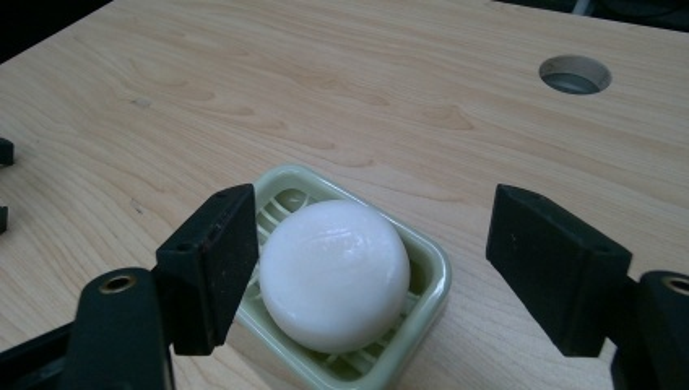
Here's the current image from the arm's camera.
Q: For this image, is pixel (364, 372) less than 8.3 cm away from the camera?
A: no
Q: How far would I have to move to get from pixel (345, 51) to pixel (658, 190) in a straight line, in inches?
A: 10.1
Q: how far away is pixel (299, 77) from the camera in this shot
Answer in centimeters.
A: 31.5
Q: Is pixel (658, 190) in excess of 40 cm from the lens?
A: no
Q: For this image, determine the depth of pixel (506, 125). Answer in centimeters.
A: 24.8
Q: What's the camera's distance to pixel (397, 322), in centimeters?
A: 15.0
